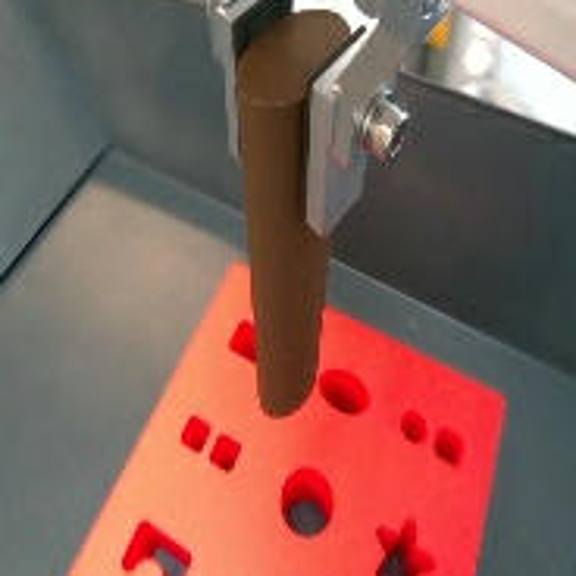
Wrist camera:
1. Which is farther from the spot the photo was taken from, the spot at pixel <273, 374> or the spot at pixel <408, 205>? Answer in a sentence.
Given the spot at pixel <273, 374> and the spot at pixel <408, 205>, the farther one from the lens is the spot at pixel <408, 205>.
2. At what distance from the camera does the spot at pixel <92, 471> appear? In centimetres, please. Answer in a sentence.
The z-distance from the camera to the spot at pixel <92, 471> is 38.5 cm.
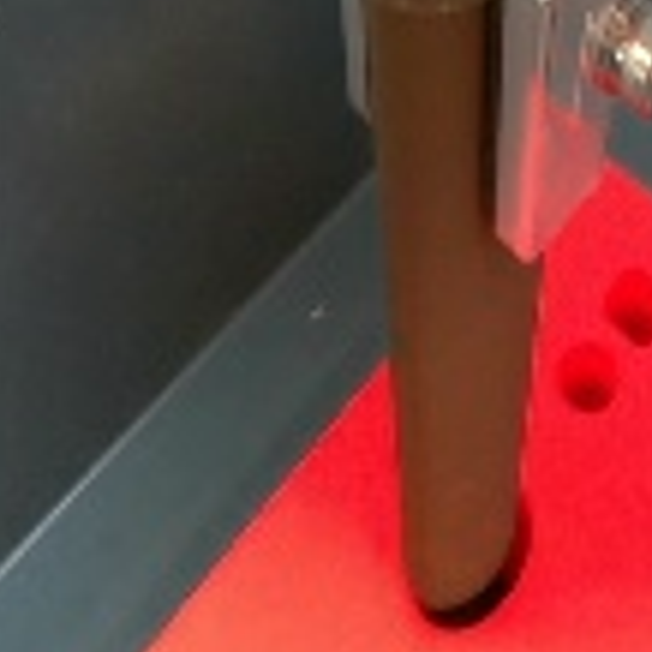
3. Which is farther from the spot the photo was taken from, the spot at pixel <212, 577> or the spot at pixel <385, 74>? Answer in a sentence.
Given the spot at pixel <212, 577> and the spot at pixel <385, 74>, the farther one from the lens is the spot at pixel <212, 577>.
4. At what distance from the camera does the spot at pixel <559, 8> appear? In centimetres, please. Answer in a sentence.
The z-distance from the camera to the spot at pixel <559, 8> is 10.6 cm.
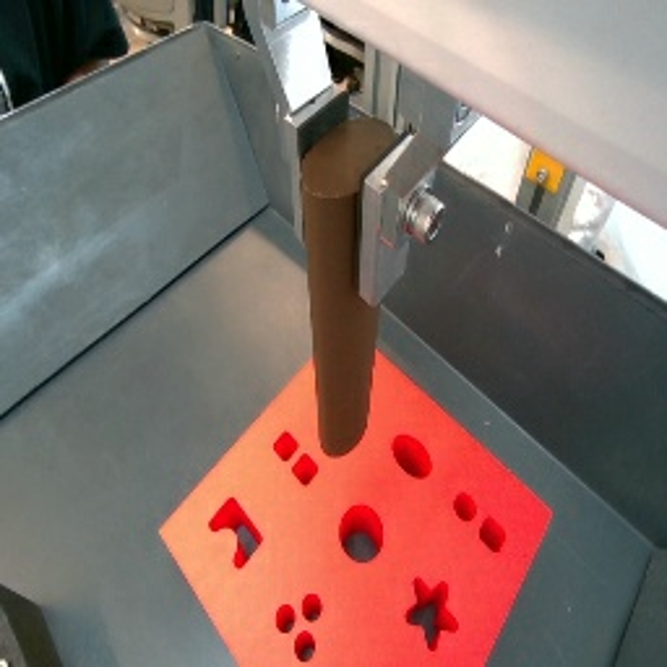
5. Which is farther from the spot the photo was taken from, the spot at pixel <274, 452> or the spot at pixel <459, 61>? Answer in a sentence.
Given the spot at pixel <274, 452> and the spot at pixel <459, 61>, the farther one from the lens is the spot at pixel <274, 452>.
6. At what distance from the camera does the spot at pixel <58, 525> appear? In centimetres, please. Answer in a sentence.
The z-distance from the camera to the spot at pixel <58, 525> is 37.7 cm.
